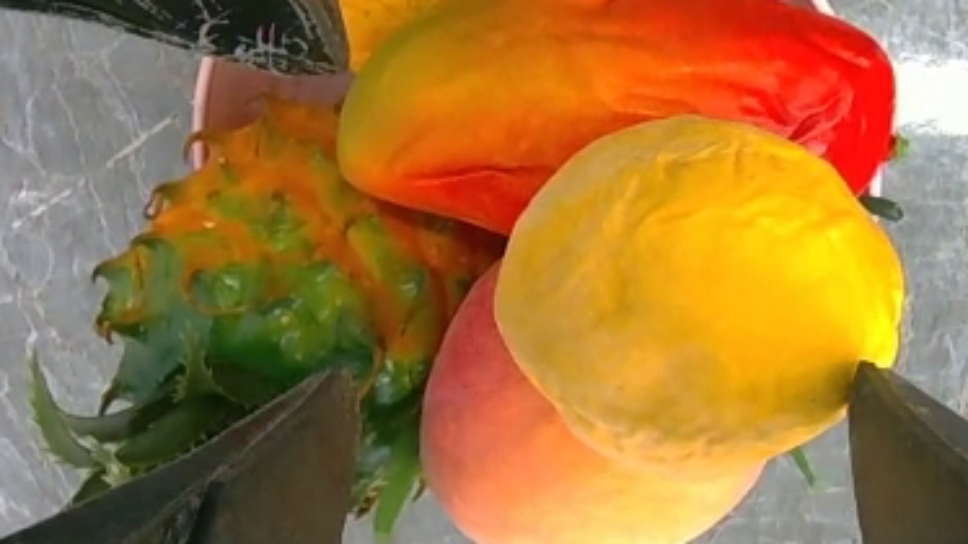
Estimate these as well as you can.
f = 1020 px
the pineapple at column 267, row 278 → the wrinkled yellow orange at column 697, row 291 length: 0.118 m.
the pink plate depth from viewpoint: 0.290 m.
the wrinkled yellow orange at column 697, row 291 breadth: 0.055 m.
